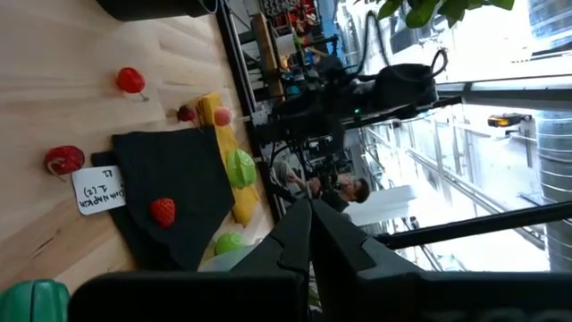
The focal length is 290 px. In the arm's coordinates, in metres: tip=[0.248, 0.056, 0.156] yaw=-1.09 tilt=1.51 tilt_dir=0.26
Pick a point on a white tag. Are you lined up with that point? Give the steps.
White tag: at (98, 182)
Where the gripper would land if it went straight down: left of the image
Offset right in the image ≈ 0.017 m
Offset up in the image ≈ 0.105 m
Image right, in the arm's axes = (cos(yaw), sin(yaw)) = (cos(-1.09), sin(-1.09)) = (0.462, -0.887)
Image up, in the arm's axes = (-sin(yaw), cos(yaw)) = (0.887, 0.462)
Move = offset right × image right + offset up × image up = 0.017 × (0.462, -0.887) + 0.105 × (0.887, 0.462) = (0.101, 0.033) m
Target = tip + move = (0.248, 0.056) + (0.101, 0.033) = (0.349, 0.089) m
Distance to move = √(0.101² + 0.033²) = 0.106 m
Lined up (within 0.02 m)? 0.106 ≥ 0.02, so no
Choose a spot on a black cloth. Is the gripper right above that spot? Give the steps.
Black cloth: at (170, 162)
Where the gripper would land if it went straight down: left of the image
Offset right in the image ≈ 0.061 m
Offset up in the image ≈ 0.202 m
Image right, in the arm's axes = (cos(yaw), sin(yaw)) = (cos(-1.09), sin(-1.09)) = (0.462, -0.887)
Image up, in the arm's axes = (-sin(yaw), cos(yaw)) = (0.887, 0.462)
Move = offset right × image right + offset up × image up = 0.061 × (0.462, -0.887) + 0.202 × (0.887, 0.462) = (0.207, 0.039) m
Target = tip + move = (0.248, 0.056) + (0.207, 0.039) = (0.455, 0.095) m
Distance to move = √(0.207² + 0.039²) = 0.211 m
Lined up (within 0.02 m)? 0.211 ≥ 0.02, so no
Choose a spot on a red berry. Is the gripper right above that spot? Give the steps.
Red berry: at (164, 205)
Where the gripper would land if it went straight down: left of the image
Offset right in the image ≈ 0.074 m
Offset up in the image ≈ 0.136 m
Image right, in the arm's axes = (cos(yaw), sin(yaw)) = (cos(-1.09), sin(-1.09)) = (0.462, -0.887)
Image up, in the arm's axes = (-sin(yaw), cos(yaw)) = (0.887, 0.462)
Move = offset right × image right + offset up × image up = 0.074 × (0.462, -0.887) + 0.136 × (0.887, 0.462) = (0.155, -0.003) m
Target = tip + move = (0.248, 0.056) + (0.155, -0.003) = (0.403, 0.053) m
Distance to move = √(0.155² + (-0.003)²) = 0.155 m
Lined up (within 0.02 m)? 0.155 ≥ 0.02, so no
